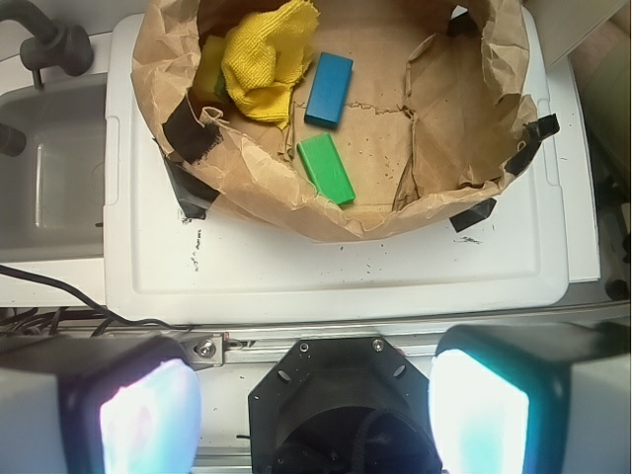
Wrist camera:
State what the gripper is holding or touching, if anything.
The gripper isn't holding or touching any object.

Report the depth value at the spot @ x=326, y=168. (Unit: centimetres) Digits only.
27.1

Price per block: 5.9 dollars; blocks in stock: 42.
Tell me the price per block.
The price per block is 5.9 dollars.

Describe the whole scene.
An open brown paper bag with black tape on its rim sits on a white plastic surface, with a yellow cloth and some coloured blocks inside it. A grey sink and a faucet are at the left. Parts of the gripper show along the bottom edge.

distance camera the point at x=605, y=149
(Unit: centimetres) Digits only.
45.6

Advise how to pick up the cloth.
Pinch a raised fold and lift gently.

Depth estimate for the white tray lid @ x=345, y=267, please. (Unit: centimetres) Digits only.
28.0

